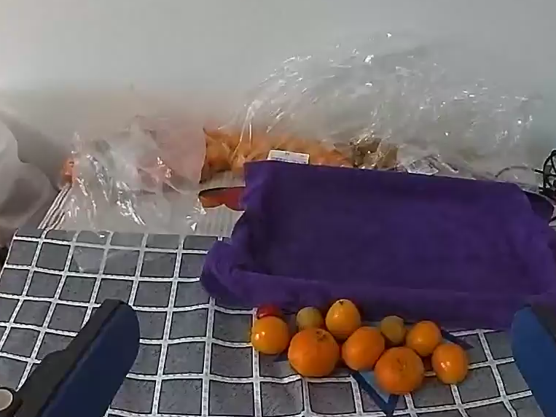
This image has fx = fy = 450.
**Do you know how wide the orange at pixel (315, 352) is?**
41 millimeters

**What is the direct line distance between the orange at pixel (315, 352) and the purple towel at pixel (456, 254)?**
219 millimeters

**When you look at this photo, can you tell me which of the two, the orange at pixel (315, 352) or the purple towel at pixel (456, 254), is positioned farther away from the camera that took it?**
the purple towel

